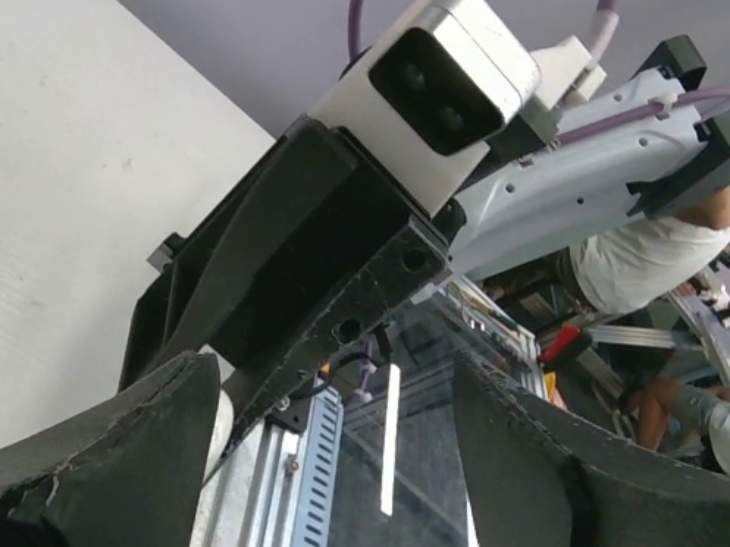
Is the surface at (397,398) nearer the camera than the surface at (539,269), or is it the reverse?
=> the surface at (397,398)
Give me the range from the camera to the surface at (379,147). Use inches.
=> about 8.1 inches
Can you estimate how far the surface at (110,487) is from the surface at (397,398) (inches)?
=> about 23.2 inches
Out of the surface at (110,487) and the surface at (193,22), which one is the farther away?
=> the surface at (193,22)
